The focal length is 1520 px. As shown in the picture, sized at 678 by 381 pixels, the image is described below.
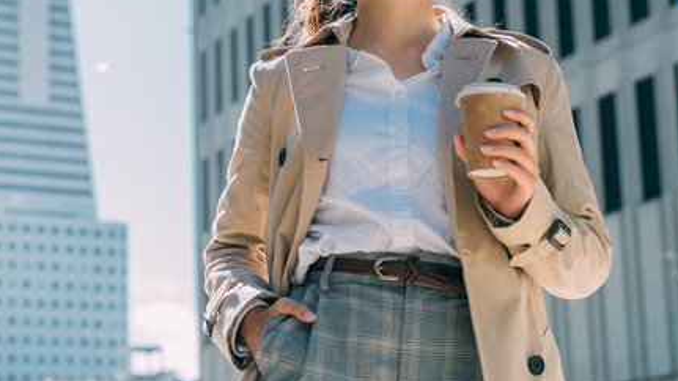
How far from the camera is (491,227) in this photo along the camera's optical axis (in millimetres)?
2471

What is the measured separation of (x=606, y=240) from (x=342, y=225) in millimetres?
456

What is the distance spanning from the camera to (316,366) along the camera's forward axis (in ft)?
8.16

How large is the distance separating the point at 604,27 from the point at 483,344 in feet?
79.9

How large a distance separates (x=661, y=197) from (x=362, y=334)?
74.1ft

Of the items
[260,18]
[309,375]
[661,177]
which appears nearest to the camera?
[309,375]

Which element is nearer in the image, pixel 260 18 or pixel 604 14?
pixel 604 14

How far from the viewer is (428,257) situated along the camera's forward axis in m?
2.59

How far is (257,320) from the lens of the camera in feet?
8.49

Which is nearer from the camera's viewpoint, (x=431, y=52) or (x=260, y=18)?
(x=431, y=52)

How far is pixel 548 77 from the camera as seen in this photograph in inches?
108

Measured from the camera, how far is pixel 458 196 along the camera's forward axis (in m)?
2.57

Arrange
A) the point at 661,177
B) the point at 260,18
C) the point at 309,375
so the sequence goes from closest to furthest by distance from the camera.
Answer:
the point at 309,375
the point at 661,177
the point at 260,18

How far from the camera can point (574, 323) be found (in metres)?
26.5

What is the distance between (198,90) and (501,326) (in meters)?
39.4

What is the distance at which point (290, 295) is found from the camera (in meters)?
2.68

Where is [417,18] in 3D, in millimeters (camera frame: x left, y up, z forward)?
(-150, 330, 2915)

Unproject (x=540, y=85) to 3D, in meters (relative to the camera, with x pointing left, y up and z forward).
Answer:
(-0.35, 0.18, 2.69)

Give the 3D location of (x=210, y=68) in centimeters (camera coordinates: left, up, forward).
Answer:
(351, 331, 4123)

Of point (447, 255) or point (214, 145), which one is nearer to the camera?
point (447, 255)

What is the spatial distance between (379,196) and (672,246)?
876 inches

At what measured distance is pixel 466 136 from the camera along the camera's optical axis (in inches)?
93.3

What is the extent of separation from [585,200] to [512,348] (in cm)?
31
